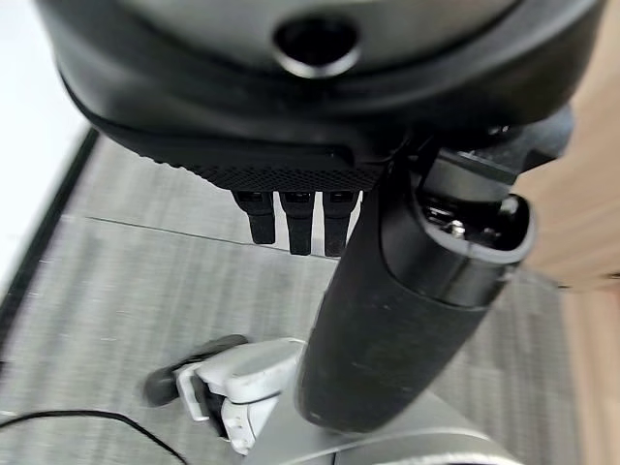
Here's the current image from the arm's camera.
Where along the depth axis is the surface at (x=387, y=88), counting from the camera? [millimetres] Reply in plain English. In this image, the depth of the surface at (x=387, y=88) is roughly 49 millimetres.
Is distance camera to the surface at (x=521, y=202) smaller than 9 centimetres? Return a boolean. true
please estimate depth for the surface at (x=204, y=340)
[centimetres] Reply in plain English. Relative to the camera, the surface at (x=204, y=340) sits at a depth of 52.9 centimetres.
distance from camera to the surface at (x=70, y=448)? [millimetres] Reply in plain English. Relative to the camera, the surface at (x=70, y=448) sits at a depth of 438 millimetres.
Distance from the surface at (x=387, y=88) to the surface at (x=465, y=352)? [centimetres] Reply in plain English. The estimated distance from the surface at (x=387, y=88) to the surface at (x=465, y=352) is 72.6 centimetres.
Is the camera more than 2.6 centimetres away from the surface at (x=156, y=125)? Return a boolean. true
